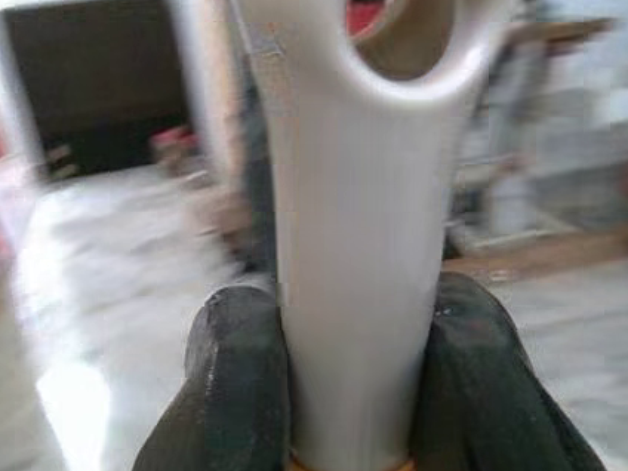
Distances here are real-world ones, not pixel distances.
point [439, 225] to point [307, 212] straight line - 17 mm
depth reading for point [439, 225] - 74 mm
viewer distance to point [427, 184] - 68 mm
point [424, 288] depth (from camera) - 74 mm
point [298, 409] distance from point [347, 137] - 42 mm
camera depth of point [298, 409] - 85 mm
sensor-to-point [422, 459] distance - 80 mm
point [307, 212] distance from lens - 69 mm
